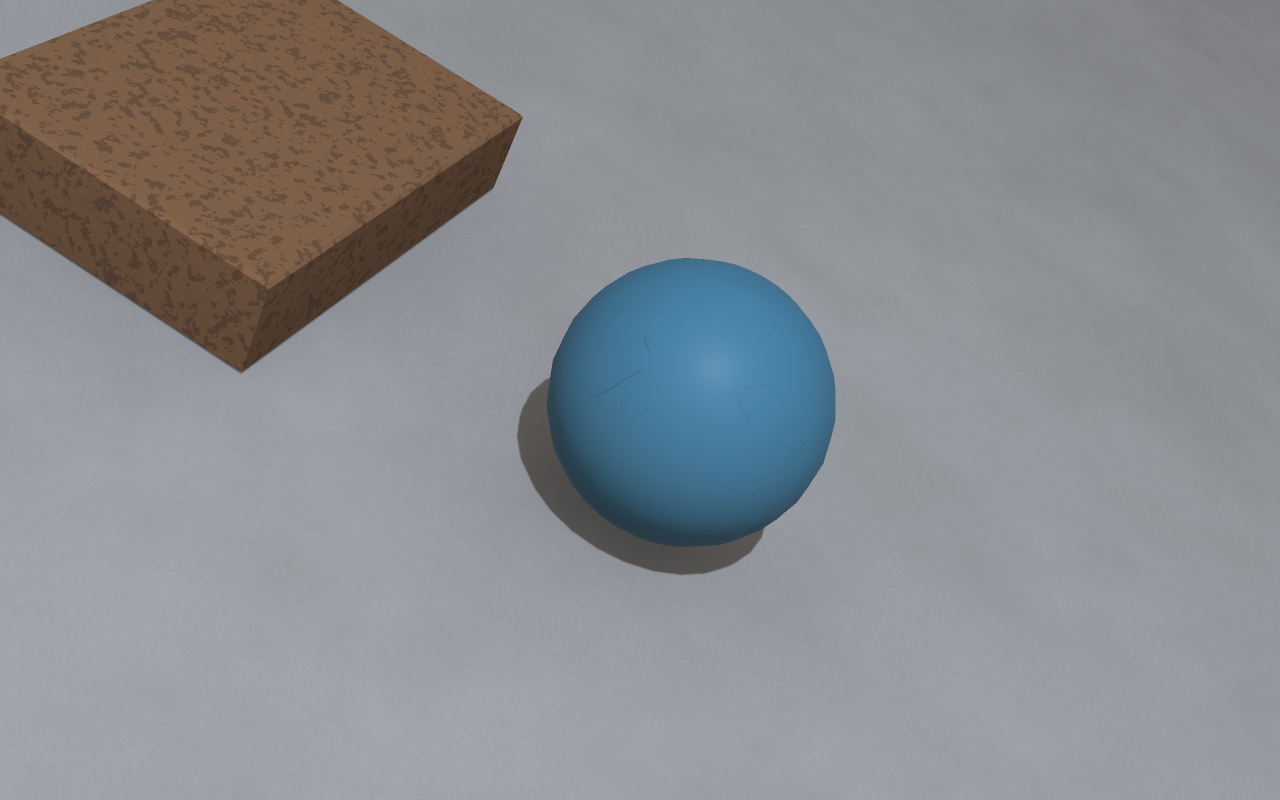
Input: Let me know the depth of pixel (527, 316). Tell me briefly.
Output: I'd say 36.3 cm.
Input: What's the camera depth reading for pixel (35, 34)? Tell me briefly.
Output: I'd estimate 36.8 cm.
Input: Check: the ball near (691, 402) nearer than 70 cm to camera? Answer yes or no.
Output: Yes
